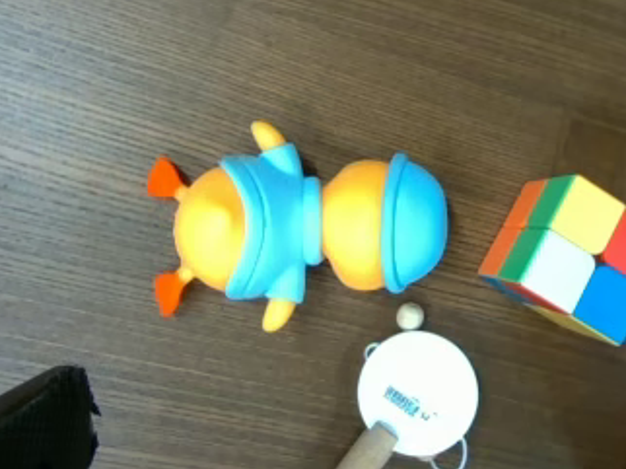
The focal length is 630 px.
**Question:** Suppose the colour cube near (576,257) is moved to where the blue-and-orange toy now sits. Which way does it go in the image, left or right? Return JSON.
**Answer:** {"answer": "left"}

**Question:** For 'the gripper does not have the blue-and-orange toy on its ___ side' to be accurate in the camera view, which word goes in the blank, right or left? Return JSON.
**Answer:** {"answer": "right"}

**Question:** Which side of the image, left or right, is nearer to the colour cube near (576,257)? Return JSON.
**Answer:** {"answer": "right"}

